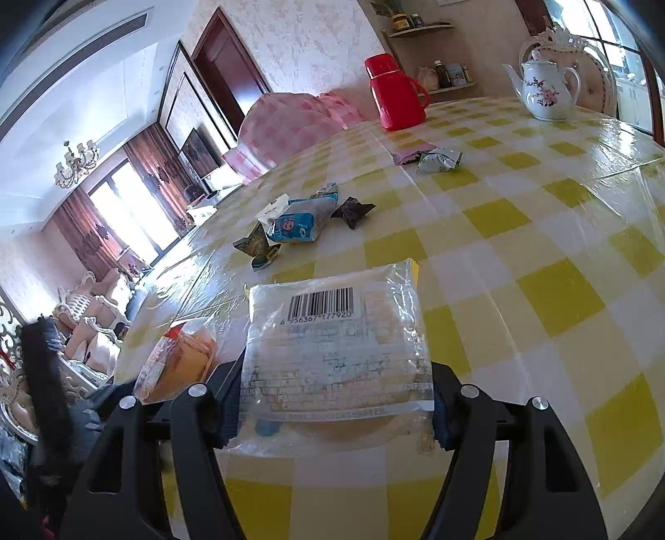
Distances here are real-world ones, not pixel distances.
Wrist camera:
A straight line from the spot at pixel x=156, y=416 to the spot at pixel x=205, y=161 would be one hundred sixty-five inches long.
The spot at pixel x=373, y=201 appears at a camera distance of thirteen inches.
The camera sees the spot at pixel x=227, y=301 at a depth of twelve inches.
